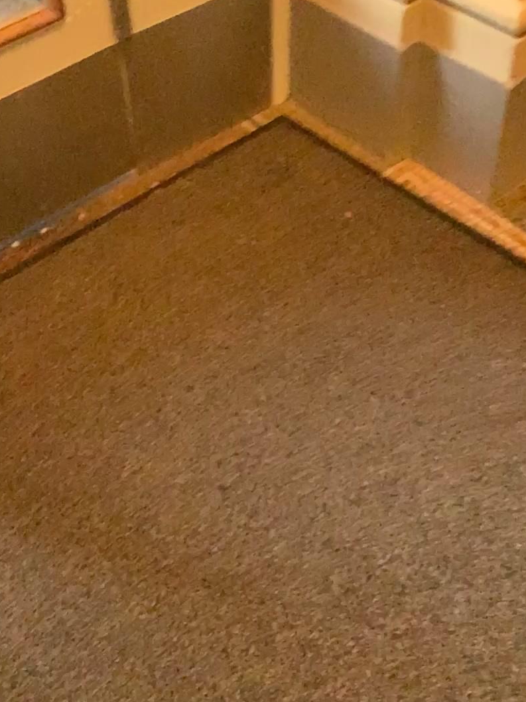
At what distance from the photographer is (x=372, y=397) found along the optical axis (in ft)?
5.87

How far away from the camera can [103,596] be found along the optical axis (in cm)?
154

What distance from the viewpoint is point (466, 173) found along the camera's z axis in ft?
6.85

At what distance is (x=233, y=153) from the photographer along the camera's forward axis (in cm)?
225

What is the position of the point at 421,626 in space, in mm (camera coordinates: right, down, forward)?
(221, 381, 1503)

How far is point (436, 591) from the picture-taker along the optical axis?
5.05 ft

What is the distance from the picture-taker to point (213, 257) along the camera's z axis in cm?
202

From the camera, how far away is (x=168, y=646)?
149cm

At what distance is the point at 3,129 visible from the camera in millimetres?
1874

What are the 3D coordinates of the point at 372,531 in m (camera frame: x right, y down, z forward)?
(0.16, 0.27, 1.61)

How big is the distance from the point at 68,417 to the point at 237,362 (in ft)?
0.99

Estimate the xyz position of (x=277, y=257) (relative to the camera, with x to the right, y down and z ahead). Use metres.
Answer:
(0.03, -0.18, 2.02)

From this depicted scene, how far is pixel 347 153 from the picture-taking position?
2.25 meters
